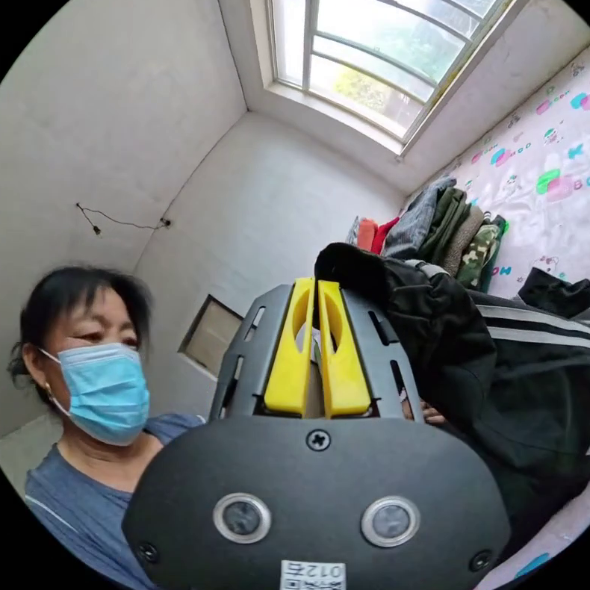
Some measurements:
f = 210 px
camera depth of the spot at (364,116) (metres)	1.85
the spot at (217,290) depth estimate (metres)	2.59
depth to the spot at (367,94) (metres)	1.57
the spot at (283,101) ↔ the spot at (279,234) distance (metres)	1.87
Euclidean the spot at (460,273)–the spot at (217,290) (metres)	2.54
